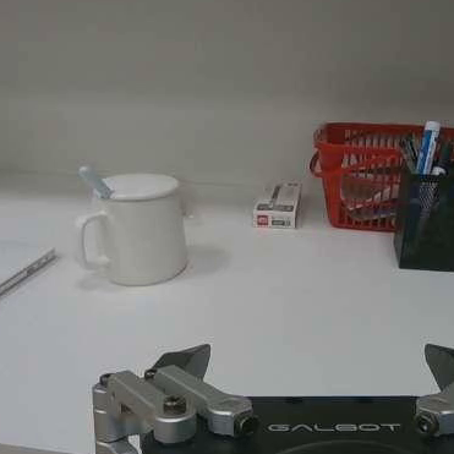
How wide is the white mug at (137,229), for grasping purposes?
107 mm.

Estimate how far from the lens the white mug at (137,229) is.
470 mm.

